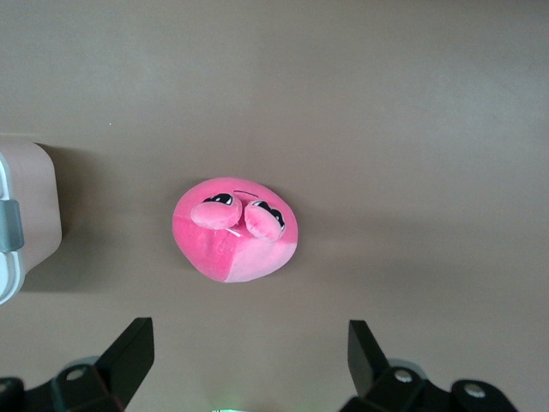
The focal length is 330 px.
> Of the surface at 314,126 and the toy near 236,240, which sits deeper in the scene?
the surface at 314,126
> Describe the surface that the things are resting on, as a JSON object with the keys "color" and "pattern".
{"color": "grayish beige", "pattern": "plain"}
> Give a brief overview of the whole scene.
A round pink plush toy with a cartoon face lies near the middle of a plain grayish-beige surface. Part of a pale container with a gray latch shows at the left edge, and two black gripper fingers reach in from the bottom. A sliver of something greenish is just visible at the bottom edge between the fingers.
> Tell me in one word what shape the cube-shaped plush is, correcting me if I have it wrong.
Round
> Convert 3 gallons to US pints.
Three US gallons equal 24 US pints.
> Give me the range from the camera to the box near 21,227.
16.6 inches
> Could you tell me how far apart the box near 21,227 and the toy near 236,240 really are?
10.8 inches
